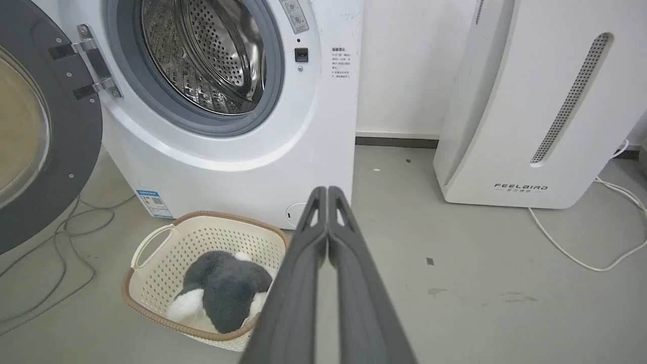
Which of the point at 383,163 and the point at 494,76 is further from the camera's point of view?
the point at 383,163

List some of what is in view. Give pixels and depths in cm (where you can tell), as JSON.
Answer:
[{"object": "cable", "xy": [568, 256]}, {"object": "door", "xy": [65, 152], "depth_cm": 44.6}]

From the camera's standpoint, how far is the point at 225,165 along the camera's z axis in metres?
0.589

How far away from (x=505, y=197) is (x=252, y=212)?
0.737 metres

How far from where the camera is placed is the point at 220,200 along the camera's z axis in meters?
0.657

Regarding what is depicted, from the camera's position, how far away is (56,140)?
1.397ft

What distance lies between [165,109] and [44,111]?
0.630ft

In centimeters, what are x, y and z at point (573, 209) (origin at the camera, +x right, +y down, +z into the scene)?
(78.4, 9.7, 74.1)

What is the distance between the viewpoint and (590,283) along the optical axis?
56.6 centimetres

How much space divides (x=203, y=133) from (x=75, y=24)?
29.6 centimetres

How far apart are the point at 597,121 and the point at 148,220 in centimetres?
123.9

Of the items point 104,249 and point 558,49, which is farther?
point 104,249

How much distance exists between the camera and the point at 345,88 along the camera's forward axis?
42.3cm

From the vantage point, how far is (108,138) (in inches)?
22.76

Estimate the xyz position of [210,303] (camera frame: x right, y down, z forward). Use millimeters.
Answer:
(-214, 238, 469)

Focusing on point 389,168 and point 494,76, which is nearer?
point 494,76

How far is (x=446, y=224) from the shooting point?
73.4 centimetres

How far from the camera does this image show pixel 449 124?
75.2 cm
